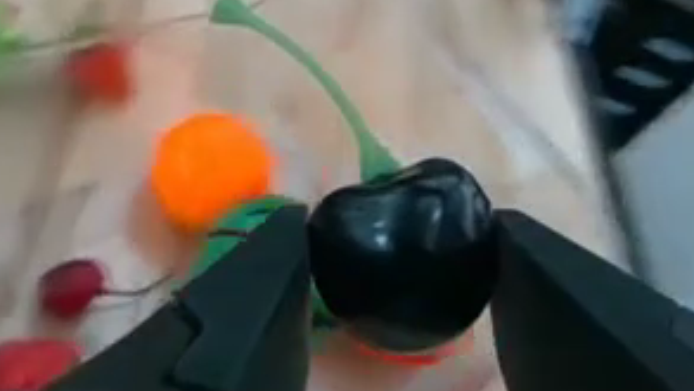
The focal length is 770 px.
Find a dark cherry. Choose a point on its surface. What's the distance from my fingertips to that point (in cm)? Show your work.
Where the fingertips would meet: pixel (399, 242), depth ≈ 11.0 cm
Dark cherry: pixel (399, 228), depth ≈ 9.5 cm
Ahead = object depth − fingertip depth = 9.5 − 11.0 = -1.5 cm
Right of the fingertips ≈ -0.1 cm
Down from the fingertips ≈ -0.4 cm
Total distance = √(ahead² + right² + down²) = √((-1.5)² + (-0.1)² + (-0.4)²) = 1.6 cm
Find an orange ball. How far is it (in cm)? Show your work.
Location: (214, 162)
Edges: (155, 198), (259, 136)
Size in the image = √((259 − 155)² + (198 − 136)²) = 121 px
True size ≈ 5.0 cm
Distance from the camera = focal length × true size / size in the image = 770 × 5.0 / 121 = 31.8 cm
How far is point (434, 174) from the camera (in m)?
0.099
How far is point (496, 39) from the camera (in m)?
0.556
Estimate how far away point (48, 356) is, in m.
0.245
